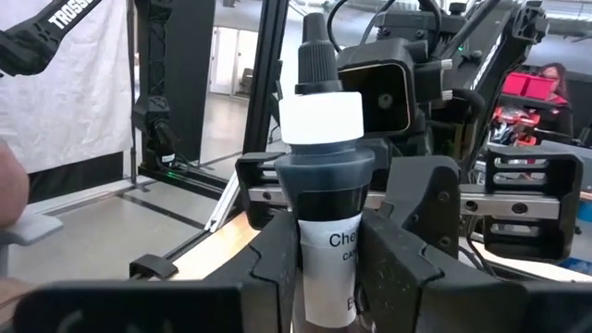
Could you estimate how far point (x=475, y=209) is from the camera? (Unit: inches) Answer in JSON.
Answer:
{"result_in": 6.0}
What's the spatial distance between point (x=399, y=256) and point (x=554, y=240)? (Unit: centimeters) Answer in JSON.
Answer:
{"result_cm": 12.2}
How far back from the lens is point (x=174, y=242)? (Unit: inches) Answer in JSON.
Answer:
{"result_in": 73.2}
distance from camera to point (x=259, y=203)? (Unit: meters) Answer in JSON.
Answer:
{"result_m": 0.210}
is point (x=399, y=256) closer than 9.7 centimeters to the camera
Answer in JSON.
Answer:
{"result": true}
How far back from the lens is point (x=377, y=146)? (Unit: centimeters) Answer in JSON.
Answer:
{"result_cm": 16.7}
